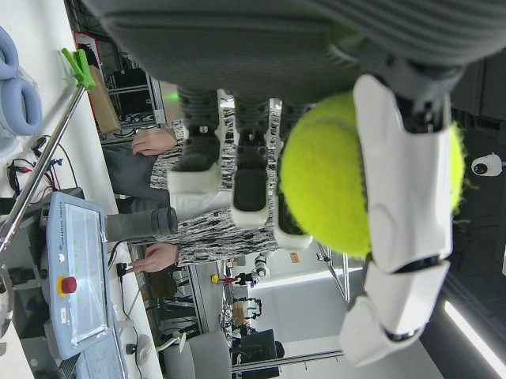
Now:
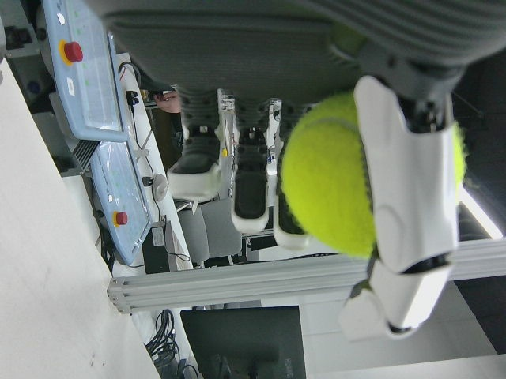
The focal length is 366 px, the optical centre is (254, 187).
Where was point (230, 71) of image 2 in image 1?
on the gripper
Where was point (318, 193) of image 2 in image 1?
moved
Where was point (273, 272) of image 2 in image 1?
out of view
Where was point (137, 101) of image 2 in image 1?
[126, 271]
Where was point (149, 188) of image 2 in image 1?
[133, 355]
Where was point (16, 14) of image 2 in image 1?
[25, 259]
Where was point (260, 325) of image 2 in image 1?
out of view
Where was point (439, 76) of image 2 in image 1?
on the gripper
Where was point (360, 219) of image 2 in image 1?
moved
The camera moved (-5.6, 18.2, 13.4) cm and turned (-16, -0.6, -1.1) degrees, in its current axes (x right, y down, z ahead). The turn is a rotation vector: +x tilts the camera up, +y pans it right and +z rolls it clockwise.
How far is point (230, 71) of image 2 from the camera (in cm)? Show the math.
Match in image 1: it moves with the camera, so can't triangulate
Estimated depth ≈ 9.4 cm
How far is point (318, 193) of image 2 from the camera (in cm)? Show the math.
Match in image 1: it moved, so can't triangulate
Estimated depth ≈ 10.7 cm
